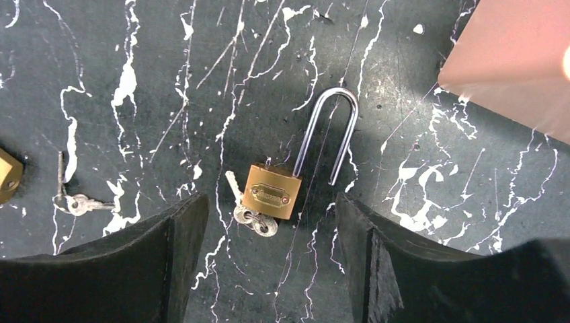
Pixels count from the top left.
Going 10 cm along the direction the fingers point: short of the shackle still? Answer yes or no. no
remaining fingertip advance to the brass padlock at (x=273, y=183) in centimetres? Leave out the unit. 1.5
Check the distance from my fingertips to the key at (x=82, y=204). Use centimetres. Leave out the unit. 14.5
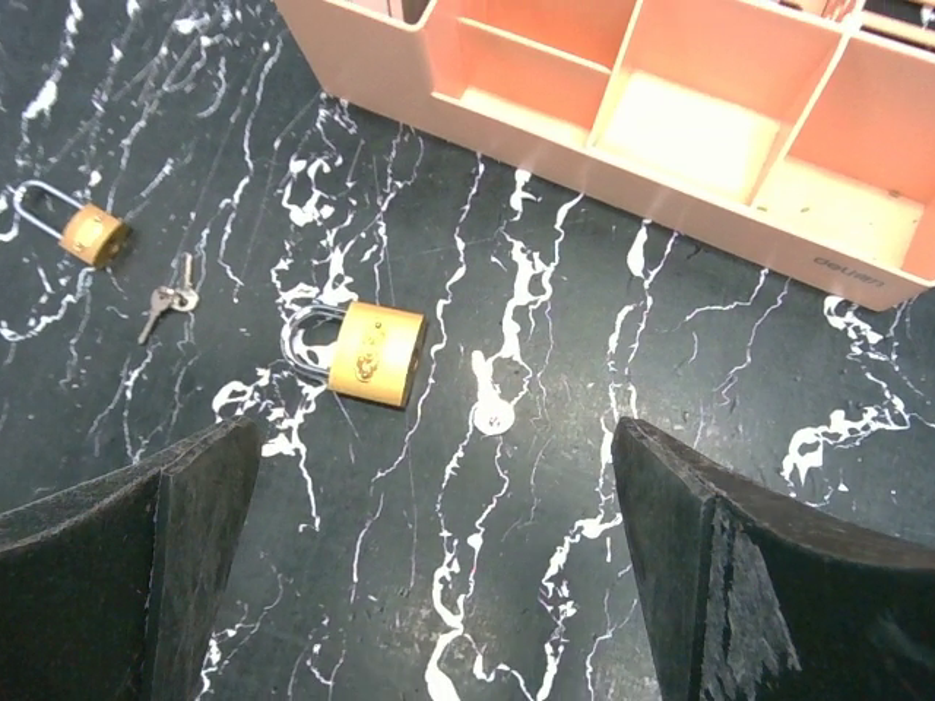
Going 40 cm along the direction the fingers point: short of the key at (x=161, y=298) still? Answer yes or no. no
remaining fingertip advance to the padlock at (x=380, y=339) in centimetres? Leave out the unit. 12.6
